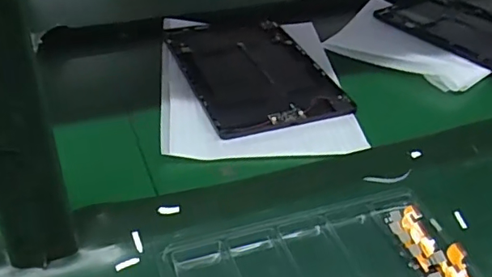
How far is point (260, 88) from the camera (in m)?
0.625
